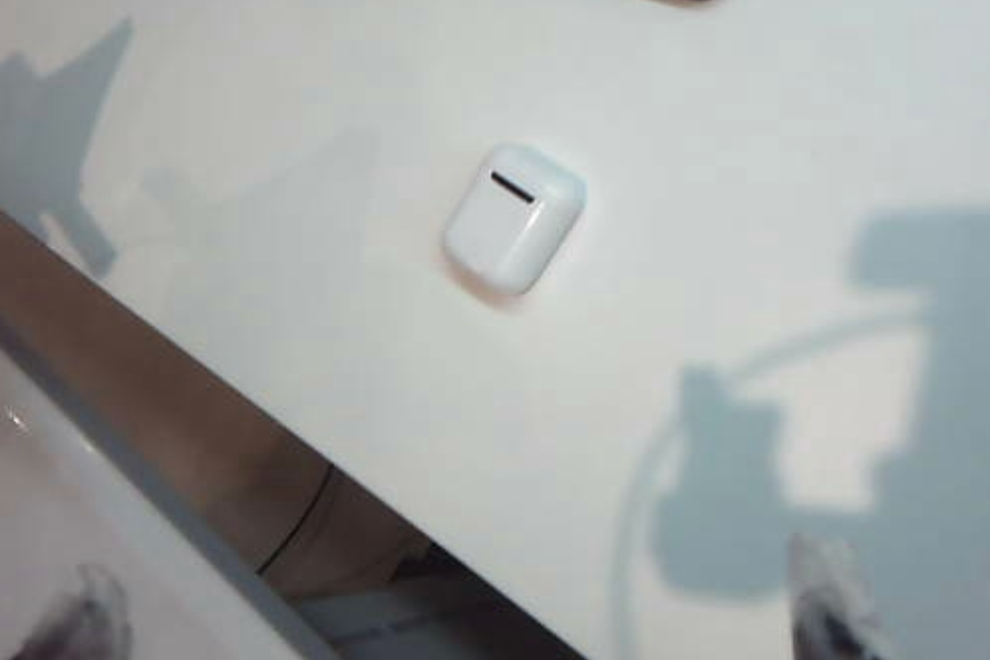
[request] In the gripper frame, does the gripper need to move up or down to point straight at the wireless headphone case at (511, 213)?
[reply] Down.
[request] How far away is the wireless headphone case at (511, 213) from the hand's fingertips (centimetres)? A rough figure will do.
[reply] 26 cm.
